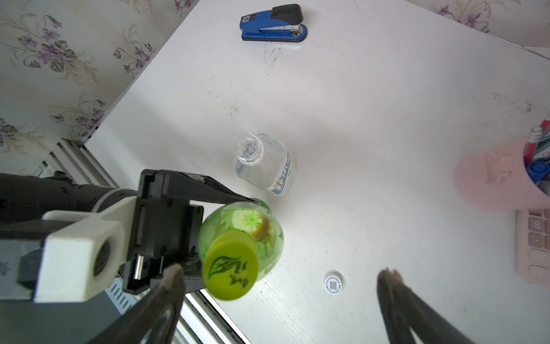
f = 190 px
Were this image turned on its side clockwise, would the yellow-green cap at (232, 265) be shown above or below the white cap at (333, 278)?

Above

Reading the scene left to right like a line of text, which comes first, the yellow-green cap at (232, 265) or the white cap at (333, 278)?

The yellow-green cap

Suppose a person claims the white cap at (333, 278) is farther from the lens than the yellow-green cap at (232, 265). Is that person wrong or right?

Right

